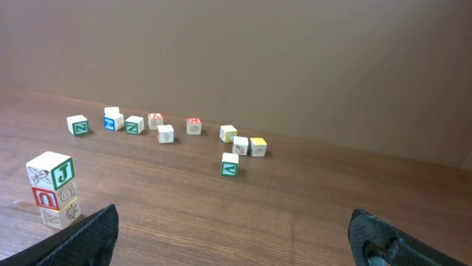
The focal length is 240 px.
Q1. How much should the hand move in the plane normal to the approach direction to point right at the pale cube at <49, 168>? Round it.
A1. Left 0.20 m, then down 0.07 m

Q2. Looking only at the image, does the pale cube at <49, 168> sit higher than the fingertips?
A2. Yes

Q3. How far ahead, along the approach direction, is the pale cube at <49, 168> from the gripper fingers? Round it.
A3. Approximately 0.14 m

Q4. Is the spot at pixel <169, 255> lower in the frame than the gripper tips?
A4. Yes

